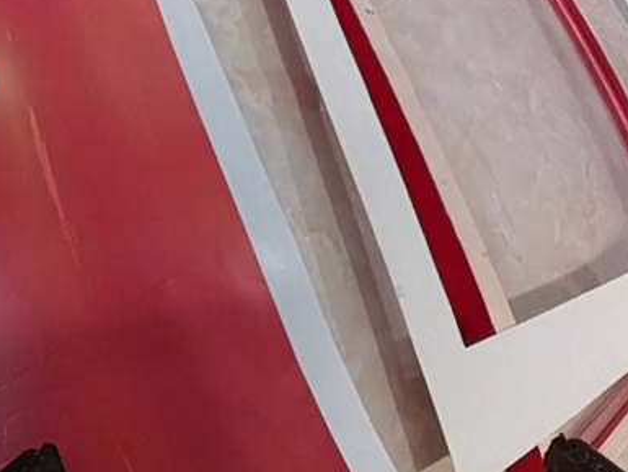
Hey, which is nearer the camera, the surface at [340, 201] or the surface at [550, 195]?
surface at [340, 201]
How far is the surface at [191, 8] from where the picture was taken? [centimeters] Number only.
21.2
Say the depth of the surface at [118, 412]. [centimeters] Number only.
14.6
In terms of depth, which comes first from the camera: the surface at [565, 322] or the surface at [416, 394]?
surface at [416, 394]
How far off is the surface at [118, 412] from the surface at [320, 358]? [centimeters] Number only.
7.0
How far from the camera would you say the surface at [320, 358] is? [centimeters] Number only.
18.9
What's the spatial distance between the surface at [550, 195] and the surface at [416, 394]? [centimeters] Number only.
17.7
